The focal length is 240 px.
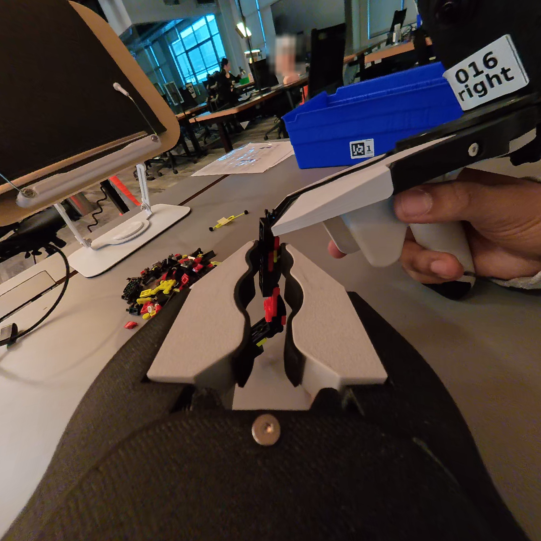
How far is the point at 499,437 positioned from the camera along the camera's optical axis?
5.02 inches

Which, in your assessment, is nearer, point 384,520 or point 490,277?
point 384,520

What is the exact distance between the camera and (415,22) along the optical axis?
4515mm

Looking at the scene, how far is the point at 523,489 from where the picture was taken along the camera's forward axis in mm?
113

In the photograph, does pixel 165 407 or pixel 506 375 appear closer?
pixel 165 407

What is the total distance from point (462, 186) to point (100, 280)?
1.473 feet

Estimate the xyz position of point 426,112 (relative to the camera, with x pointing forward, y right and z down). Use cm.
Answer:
(33.6, 22.3, -22.6)

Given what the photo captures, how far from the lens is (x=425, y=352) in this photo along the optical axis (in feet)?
0.554

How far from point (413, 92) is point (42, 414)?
1.847 feet

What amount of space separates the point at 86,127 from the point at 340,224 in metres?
0.398

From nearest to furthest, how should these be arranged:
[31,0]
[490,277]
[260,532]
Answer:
[260,532], [490,277], [31,0]

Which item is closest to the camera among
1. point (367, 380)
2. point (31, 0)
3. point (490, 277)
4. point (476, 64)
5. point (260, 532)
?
point (260, 532)

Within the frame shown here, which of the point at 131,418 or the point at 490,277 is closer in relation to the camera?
the point at 131,418

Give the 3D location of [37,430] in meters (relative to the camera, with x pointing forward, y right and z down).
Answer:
(0.206, -0.199, 0.136)

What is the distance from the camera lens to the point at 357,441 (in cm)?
4.9

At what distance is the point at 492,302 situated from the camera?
182 mm

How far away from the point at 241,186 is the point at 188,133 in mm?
5133

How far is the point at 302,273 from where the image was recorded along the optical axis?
105 millimetres

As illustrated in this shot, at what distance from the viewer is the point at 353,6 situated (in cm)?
491.1

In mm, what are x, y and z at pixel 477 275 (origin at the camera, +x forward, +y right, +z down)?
(185, 161, 3)

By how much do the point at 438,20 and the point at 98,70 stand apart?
452 millimetres

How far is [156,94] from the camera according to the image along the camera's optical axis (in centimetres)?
41.8

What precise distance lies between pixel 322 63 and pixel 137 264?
2.476 m
